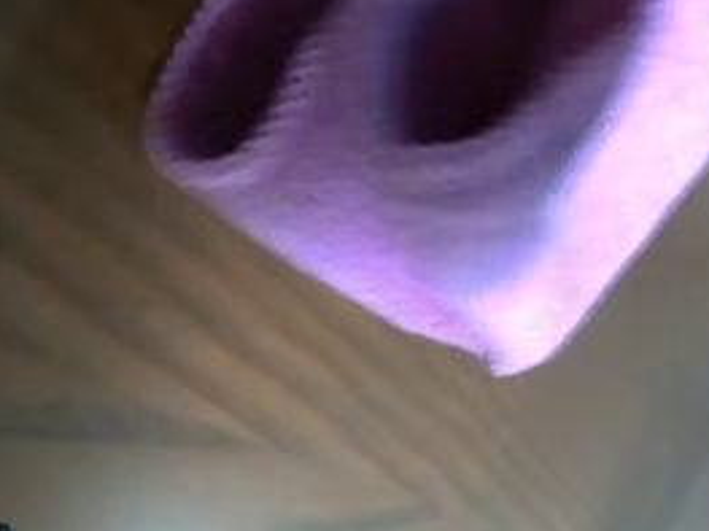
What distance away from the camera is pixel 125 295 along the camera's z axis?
0.464 ft

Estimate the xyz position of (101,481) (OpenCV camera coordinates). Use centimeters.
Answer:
(-4.5, 3.9, 15.8)

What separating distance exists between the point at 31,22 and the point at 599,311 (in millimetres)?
245

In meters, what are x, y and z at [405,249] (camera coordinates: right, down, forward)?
(0.007, -0.002, 0.119)

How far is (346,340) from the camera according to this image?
0.645 feet

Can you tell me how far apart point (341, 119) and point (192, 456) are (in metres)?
0.093

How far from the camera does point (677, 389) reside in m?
0.458

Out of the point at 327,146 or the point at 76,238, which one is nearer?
the point at 327,146

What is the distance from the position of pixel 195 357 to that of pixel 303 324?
0.028 m

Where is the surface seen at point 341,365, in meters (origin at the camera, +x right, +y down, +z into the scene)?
(-0.003, 0.023, 0.200)

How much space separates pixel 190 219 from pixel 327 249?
0.096 feet

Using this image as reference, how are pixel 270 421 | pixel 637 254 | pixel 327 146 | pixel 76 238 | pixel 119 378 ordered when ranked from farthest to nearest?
pixel 637 254 → pixel 270 421 → pixel 119 378 → pixel 76 238 → pixel 327 146

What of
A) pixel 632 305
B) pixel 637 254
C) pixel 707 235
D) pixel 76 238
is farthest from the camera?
pixel 707 235

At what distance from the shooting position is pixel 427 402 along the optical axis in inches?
9.49

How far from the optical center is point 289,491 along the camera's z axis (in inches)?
8.23

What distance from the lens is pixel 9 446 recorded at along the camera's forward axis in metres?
0.138

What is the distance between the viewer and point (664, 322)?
1.233 ft

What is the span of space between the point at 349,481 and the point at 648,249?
153 mm

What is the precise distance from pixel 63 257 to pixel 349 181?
0.154 feet

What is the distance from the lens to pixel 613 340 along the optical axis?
0.337 metres

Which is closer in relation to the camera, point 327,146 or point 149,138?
point 327,146

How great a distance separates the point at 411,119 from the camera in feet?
0.356
